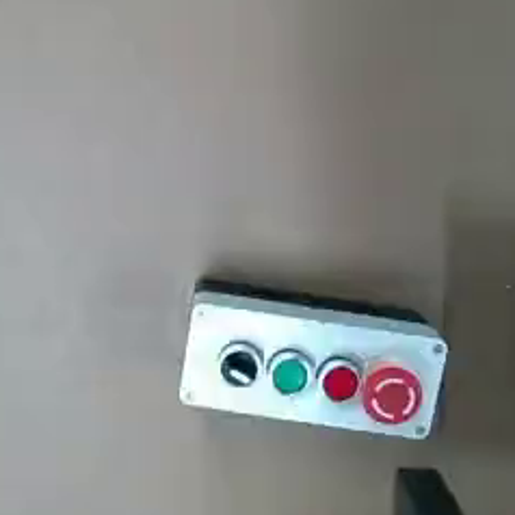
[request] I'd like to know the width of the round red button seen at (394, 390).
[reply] Approximately 0.036 m.
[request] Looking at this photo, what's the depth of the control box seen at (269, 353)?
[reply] Approximately 0.553 m.
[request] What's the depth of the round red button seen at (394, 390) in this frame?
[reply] Approximately 0.536 m.
